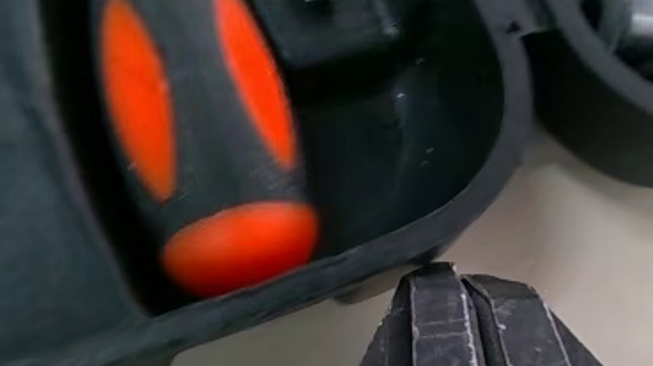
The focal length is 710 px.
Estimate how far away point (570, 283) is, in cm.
12.4
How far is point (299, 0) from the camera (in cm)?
12.6
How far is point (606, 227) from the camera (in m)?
0.129
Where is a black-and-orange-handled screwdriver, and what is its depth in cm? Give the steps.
Pixel: (204, 137)
Edge pixels: (101, 81), (266, 42)
Size in pixels = √((266 - 101)² + (81 - 42)²) = 170 px
Physical size ≈ 2.6 cm
Depth = focal length × physical size / size in pixels = 710 × 2.6 / 170 = 10.9 cm
